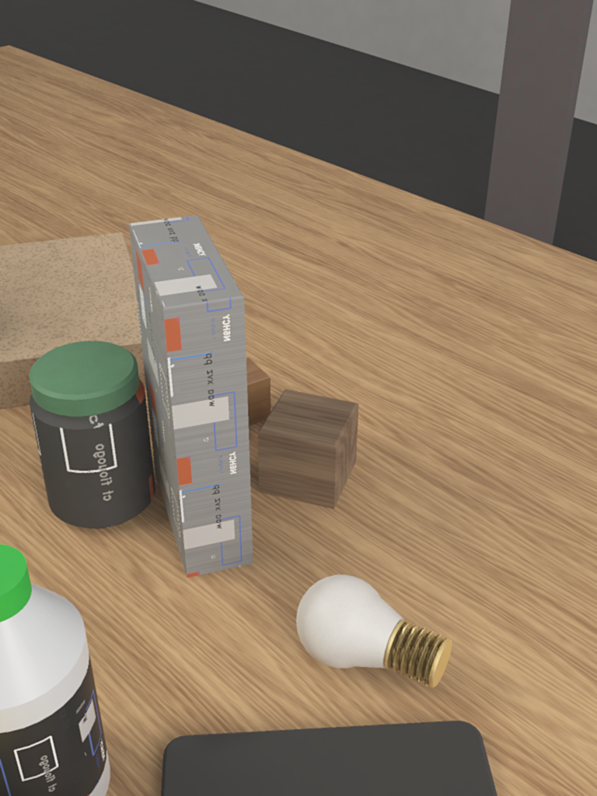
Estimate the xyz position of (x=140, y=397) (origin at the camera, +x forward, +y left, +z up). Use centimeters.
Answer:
(54.7, 9.1, 0.0)

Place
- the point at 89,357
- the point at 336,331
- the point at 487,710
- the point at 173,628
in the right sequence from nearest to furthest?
the point at 487,710
the point at 173,628
the point at 89,357
the point at 336,331

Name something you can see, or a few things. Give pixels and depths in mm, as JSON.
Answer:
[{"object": "cube", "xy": [308, 448], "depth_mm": 568}, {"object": "jar", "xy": [92, 434], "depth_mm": 528}]

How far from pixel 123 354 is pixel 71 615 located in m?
0.20

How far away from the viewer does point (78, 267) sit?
77.2 centimetres

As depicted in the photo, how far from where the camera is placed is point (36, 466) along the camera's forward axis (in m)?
0.62

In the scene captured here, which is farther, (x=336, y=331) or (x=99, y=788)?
(x=336, y=331)

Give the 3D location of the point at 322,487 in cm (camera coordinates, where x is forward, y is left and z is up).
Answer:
(58.1, -1.5, -5.4)

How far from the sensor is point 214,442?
1.617 ft

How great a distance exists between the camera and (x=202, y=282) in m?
0.46

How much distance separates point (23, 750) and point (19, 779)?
0.02 m

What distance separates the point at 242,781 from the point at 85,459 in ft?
0.66

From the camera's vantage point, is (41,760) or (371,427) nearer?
(41,760)

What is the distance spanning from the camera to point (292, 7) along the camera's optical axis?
4.29 m

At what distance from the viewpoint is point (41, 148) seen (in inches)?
43.55

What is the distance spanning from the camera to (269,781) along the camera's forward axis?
1.398ft

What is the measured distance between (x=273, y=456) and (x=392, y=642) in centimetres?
15.7

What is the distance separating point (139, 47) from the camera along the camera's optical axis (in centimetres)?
409.2
